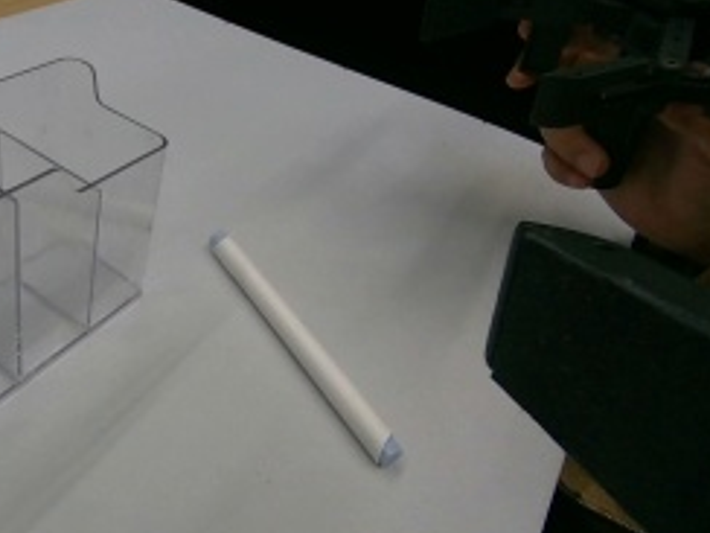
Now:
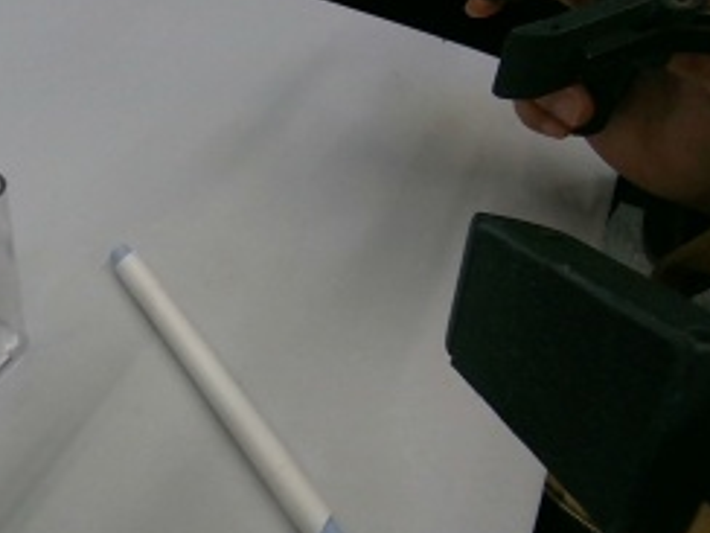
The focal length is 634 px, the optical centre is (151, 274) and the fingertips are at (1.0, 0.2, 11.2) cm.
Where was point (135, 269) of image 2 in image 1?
[231, 249]
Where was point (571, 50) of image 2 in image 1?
[590, 91]
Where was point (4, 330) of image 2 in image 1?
[123, 281]
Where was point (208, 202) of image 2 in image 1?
[287, 214]
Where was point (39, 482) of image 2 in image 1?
[152, 389]
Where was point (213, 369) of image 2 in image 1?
[295, 326]
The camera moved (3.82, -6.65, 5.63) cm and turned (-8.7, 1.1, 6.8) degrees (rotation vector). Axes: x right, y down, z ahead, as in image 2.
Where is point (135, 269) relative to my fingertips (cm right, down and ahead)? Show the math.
In image 1: (231, 249)
Lens distortion: small
Corrected for the turn = (231, 249) rotated by (8.7, -1.1, -6.8) degrees = (211, 143)
Shift in y = 143 − 269 = -126 px
Pixels from centre = 143 − 274 = -131 px
Depth = (focal length × move down − pixels from centre × move ahead) / shift = (634 × (-6.65) − (-131) × 5.63) / (-126) = (-4216.1 − (-737.53)) / (-126) = -3478.57 / (-126) = 27.6 cm
Right of the camera = (x − centre x) × depth / focal length = (135 − 151) × 27.6 / 634 = -0.7 cm
Down from the camera = (y − centre y) × depth / focal length = (269 − 274) × 27.6 / 634 = -0.2 cm
Offset = (right, down, depth) − fingertips = (-0.7, -0.2, 27.6) − (1.0, 0.2, 11.2) = (-1.7, -0.4, 16.4) cm
Would closing now pinch that exact spot? no
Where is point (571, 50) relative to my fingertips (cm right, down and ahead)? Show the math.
In image 1: (590, 91)
Lens distortion: small
Corrected for the turn = (590, 91) rotated by (8.7, -1.1, -6.8) degrees = (568, -70)
Shift in y = -70 − 50 = -120 px
Pixels from centre = -70 − 274 = -344 px
Depth = (focal length × move down − pixels from centre × move ahead) / shift = (634 × (-6.65) − (-344) × 5.63) / (-120) = (-4216.1 − (-1936.72)) / (-120) = -2279.38 / (-120) = 19.0 cm
Right of the camera = (x − centre x) × depth / focal length = (571 − 151) × 19.0 / 634 = 12.6 cm
Down from the camera = (y − centre y) × depth / focal length = (50 − 274) × 19.0 / 634 = -6.7 cm
Offset = (right, down, depth) − fingertips = (12.6, -6.7, 19.0) − (1.0, 0.2, 11.2) = (11.6, -6.9, 7.8) cm
Would closing now pinch that exact spot? no
